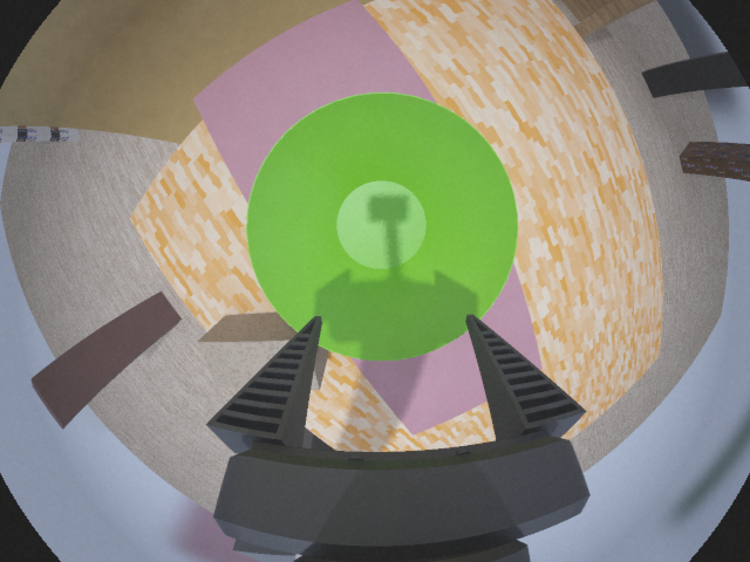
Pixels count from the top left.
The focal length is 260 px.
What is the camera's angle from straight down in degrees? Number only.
18
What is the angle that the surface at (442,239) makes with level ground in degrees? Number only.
46
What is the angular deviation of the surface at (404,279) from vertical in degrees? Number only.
44
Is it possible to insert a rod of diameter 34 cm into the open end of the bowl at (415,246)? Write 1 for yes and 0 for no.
0
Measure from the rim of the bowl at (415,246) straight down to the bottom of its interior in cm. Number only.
8
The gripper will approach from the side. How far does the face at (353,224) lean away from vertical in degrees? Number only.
90
